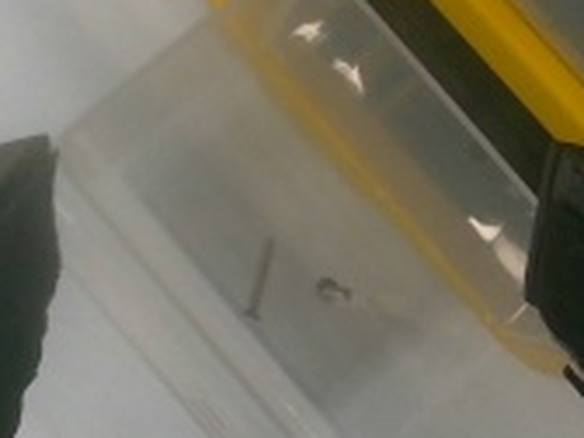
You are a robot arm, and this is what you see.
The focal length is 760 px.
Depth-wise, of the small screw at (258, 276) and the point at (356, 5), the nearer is the point at (356, 5).
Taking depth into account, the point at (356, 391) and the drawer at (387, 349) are 17 millimeters apart.
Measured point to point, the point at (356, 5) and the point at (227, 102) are 103 millimeters apart.
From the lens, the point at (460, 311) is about 265 millimeters away.
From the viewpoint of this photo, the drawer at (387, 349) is 259 millimeters away.
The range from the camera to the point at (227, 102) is 253 millimeters.
